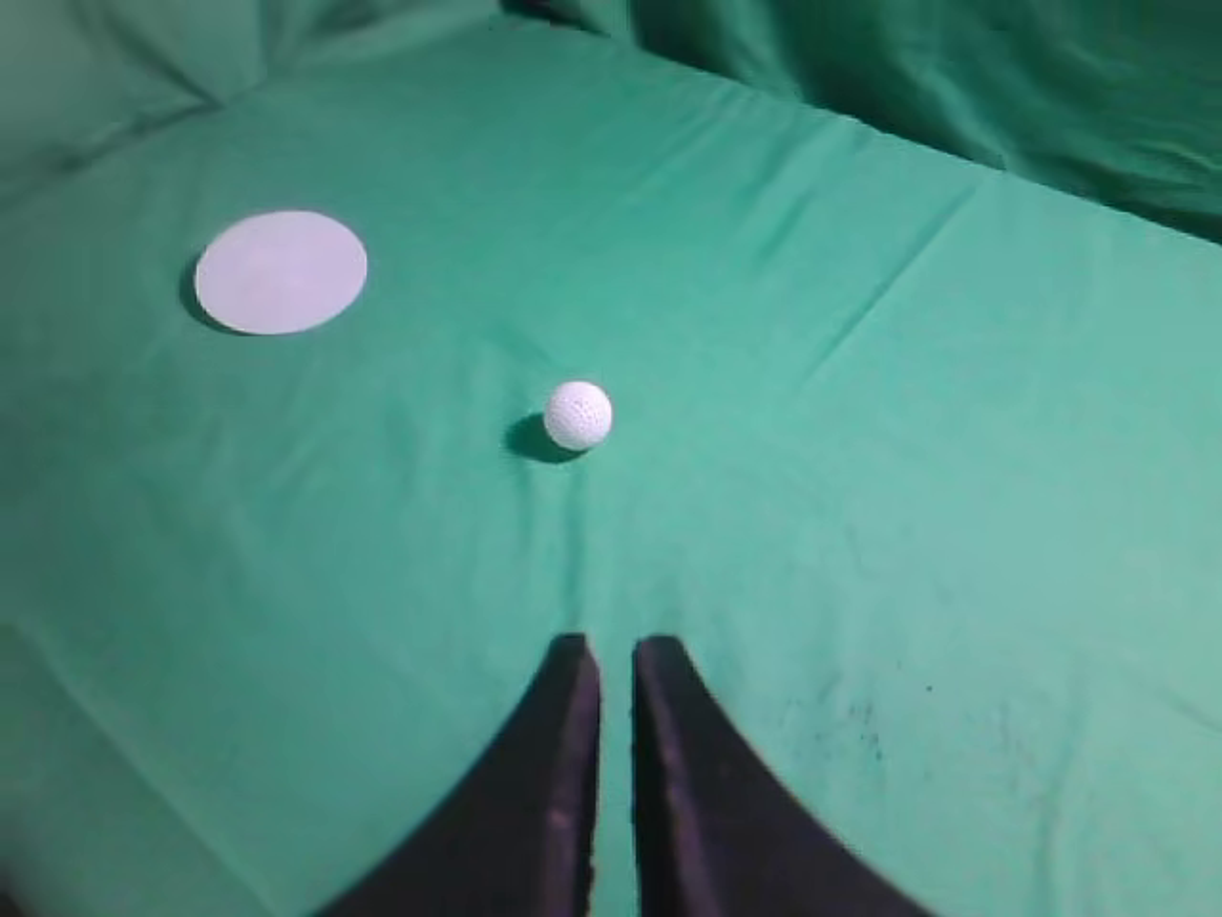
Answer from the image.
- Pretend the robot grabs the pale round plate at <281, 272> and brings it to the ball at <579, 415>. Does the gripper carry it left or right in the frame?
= right
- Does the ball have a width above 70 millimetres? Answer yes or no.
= No
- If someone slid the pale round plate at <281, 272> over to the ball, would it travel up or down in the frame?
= down
